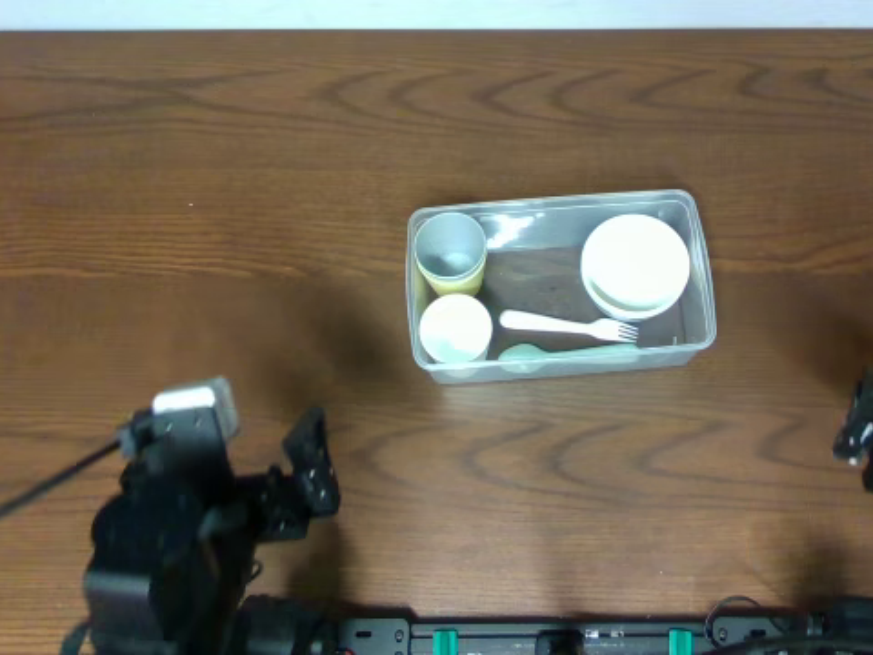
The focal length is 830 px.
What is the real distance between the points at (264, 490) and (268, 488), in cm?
0.3
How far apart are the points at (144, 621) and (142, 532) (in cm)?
4.4
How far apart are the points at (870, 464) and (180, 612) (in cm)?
47.0
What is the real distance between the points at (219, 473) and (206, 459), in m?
0.013
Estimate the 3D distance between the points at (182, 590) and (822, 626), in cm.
52.3
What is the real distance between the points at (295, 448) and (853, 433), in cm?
39.9
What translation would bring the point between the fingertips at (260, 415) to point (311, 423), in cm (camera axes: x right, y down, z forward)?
5.2, -0.1, -5.4
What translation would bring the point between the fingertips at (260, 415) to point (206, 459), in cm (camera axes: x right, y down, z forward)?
-1.2, 2.1, -8.0
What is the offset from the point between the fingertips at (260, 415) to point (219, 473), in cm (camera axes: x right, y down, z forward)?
-0.4, 3.0, -8.1
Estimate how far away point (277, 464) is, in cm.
54.4
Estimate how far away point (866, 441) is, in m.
0.610
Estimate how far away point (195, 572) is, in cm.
44.1
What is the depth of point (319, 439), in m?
0.615
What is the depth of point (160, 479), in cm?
45.6
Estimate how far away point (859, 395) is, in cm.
65.5
